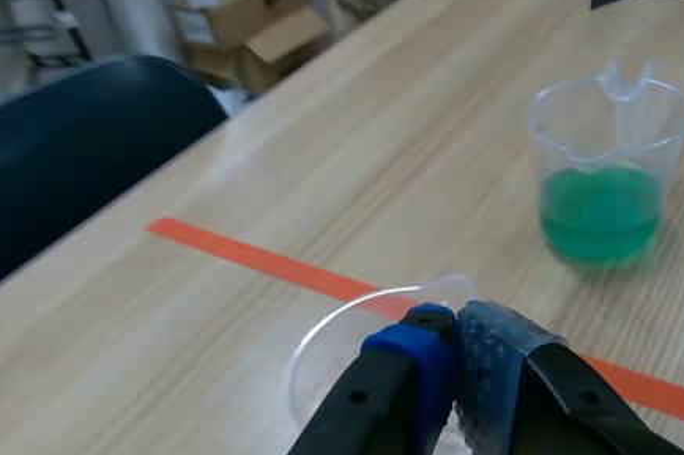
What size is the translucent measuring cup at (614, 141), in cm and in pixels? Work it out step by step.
Real size ≈ 12.1 cm
Endpoints: (606, 70), (630, 261)
Size in pixels = sqrt((630 - 606)^2 + (261 - 70)^2) = 193 px
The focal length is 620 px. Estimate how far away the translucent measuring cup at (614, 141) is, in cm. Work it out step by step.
Depth = focal length * real size / size in pixels = 620 * 12.1 / 193 = 38.9 cm
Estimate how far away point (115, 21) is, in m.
2.312
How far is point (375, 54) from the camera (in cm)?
67.8
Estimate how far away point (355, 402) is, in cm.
8.2
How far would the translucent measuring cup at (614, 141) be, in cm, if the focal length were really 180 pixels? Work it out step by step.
Depth = focal length * real size / size in pixels = 180 * 12.1 / 193 = 11.3 cm
